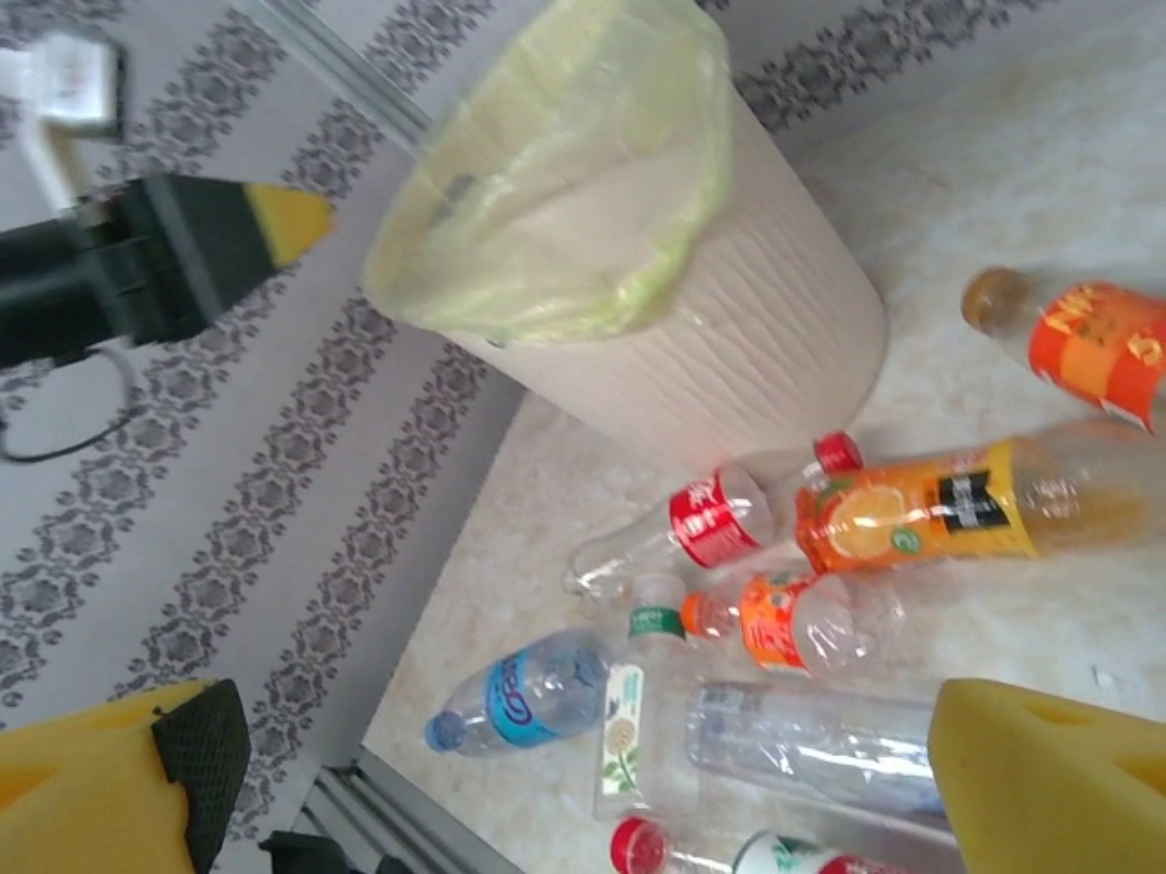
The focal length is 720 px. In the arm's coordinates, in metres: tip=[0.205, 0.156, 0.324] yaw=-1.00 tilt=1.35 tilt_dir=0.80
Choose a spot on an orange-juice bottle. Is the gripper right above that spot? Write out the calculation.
Orange-juice bottle: at (1070, 487)
Going straight down, the gripper lands: below the image
Offset right in the image ≈ 0.053 m
Offset up in the image ≈ 0.176 m
Image right, in the arm's axes = (cos(yaw), sin(yaw)) = (cos(-1.00), sin(-1.00)) = (0.540, -0.841)
Image up, in the arm's axes = (-sin(yaw), cos(yaw)) = (0.841, 0.540)
Move = offset right × image right + offset up × image up = 0.053 × (0.540, -0.841) + 0.176 × (0.841, 0.540) = (0.177, 0.050) m
Goal = tip + move = (0.205, 0.156) + (0.177, 0.050) = (0.382, 0.206) m
Length of the move = √(0.177² + 0.050²) = 0.184 m
Lined up (within 0.02 m)? 0.184 ≥ 0.02, so no
